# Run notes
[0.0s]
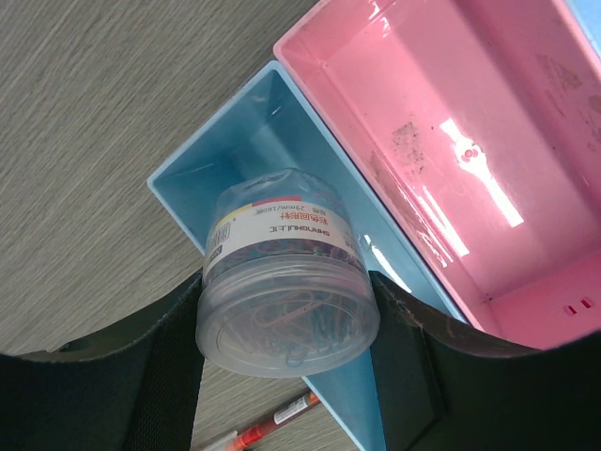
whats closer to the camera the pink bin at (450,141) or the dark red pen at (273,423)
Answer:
The pink bin.
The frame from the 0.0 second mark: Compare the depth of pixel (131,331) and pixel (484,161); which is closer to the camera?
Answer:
Pixel (131,331).
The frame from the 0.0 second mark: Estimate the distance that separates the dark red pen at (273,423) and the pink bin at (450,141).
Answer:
21.7 cm.
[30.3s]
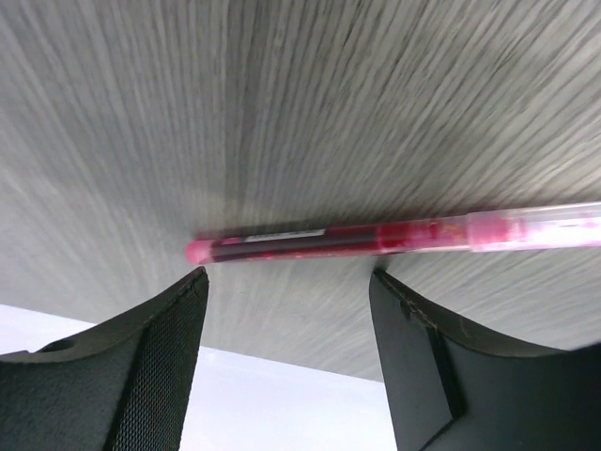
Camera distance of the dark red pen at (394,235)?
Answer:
11.0 cm.
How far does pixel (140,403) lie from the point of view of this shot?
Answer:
8.0 cm.
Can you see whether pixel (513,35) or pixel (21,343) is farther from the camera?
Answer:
Pixel (21,343).
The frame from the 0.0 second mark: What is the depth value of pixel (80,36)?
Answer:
21.2 cm.
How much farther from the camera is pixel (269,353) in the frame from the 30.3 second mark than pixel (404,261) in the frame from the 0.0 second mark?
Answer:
11.8 cm.
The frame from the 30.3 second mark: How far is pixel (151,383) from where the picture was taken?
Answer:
8.6 cm.
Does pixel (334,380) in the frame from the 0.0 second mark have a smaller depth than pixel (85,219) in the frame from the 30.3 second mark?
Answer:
No.
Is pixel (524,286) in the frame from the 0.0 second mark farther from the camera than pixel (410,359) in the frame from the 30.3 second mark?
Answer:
Yes.
